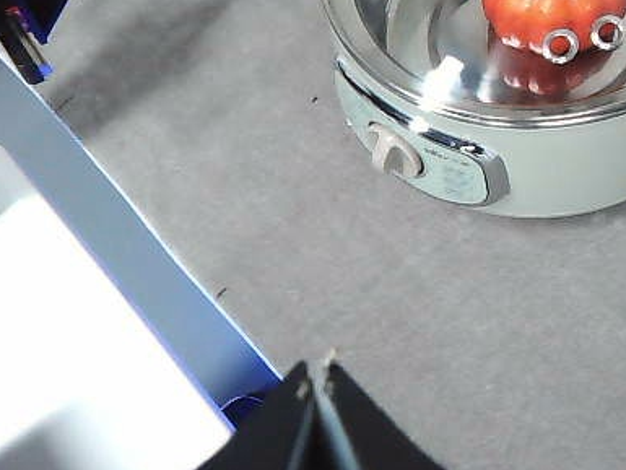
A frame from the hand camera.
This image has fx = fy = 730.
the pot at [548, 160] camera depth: 37 cm
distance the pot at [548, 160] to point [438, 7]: 18 cm
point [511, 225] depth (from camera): 47 cm
